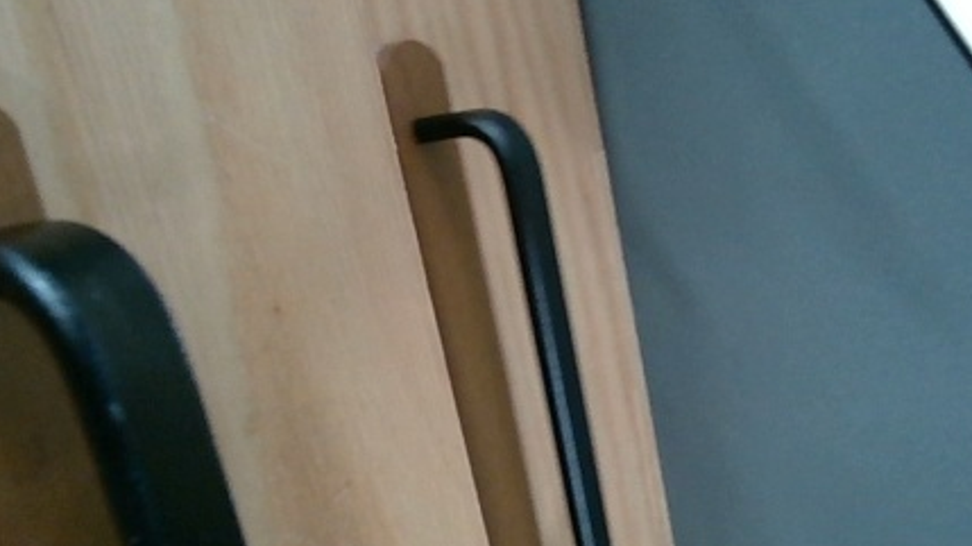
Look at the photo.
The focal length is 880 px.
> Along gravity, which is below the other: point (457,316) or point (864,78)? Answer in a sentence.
It's point (864,78).
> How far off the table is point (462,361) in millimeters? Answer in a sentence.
It's 137 mm up.
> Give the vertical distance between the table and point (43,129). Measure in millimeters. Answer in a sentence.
Its height is 249 mm.
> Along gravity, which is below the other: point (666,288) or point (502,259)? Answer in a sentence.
Point (666,288) is lower.
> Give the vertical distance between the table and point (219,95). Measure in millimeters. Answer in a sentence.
Its height is 210 mm.
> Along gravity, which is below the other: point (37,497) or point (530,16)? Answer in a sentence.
Point (530,16) is lower.
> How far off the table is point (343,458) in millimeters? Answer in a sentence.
Its height is 203 mm.
